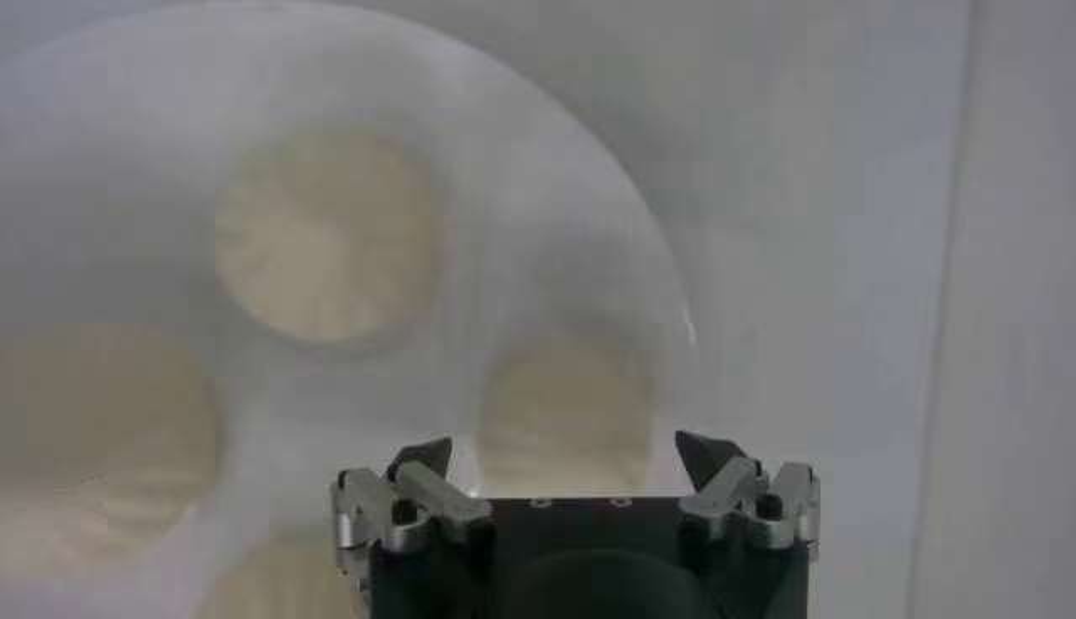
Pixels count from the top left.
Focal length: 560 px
Does one of the buns have a width larger than 20 cm?
Answer:
no
Tell me how far into the scene the buns sits, measured from the camera. [cm]
Answer:
around 21.8 cm
